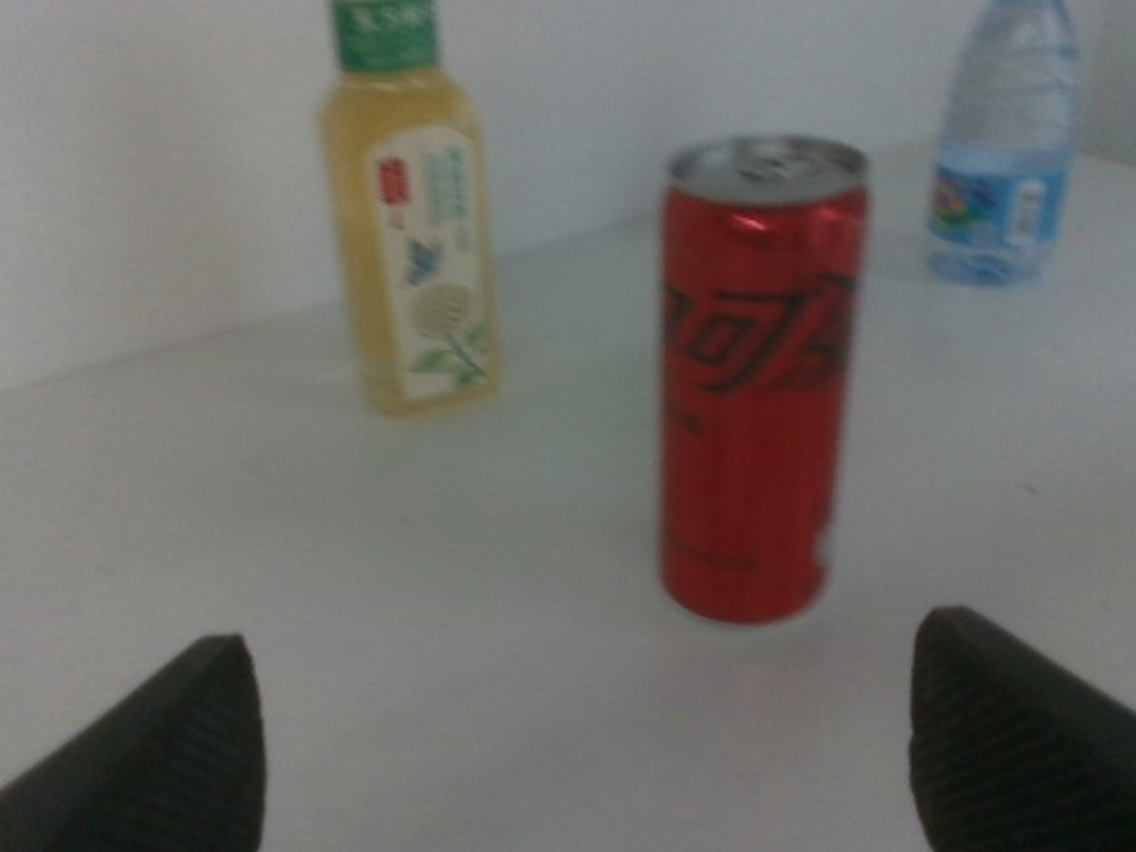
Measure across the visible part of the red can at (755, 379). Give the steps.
True size ≈ 5.2 cm
Endpoints: (664, 378), (846, 380)
Size in the image = √((846 - 664)² + (380 - 378)²) = 182 px
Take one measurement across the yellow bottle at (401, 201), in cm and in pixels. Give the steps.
True size ≈ 6.3 cm
Endpoints: (333, 212), (483, 190)
Size in the image = √((483 - 333)² + (212 - 190)²) = 152 px
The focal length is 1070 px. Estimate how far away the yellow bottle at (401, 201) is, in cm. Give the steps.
Depth = focal length × true size / size in the image = 1070 × 6.3 / 152 = 44.3 cm
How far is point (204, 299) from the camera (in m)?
0.576
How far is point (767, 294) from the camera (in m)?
0.283
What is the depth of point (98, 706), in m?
0.346
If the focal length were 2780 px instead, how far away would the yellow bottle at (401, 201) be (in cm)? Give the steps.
Depth = focal length × true size / size in the image = 2780 × 6.3 / 152 = 115.2 cm
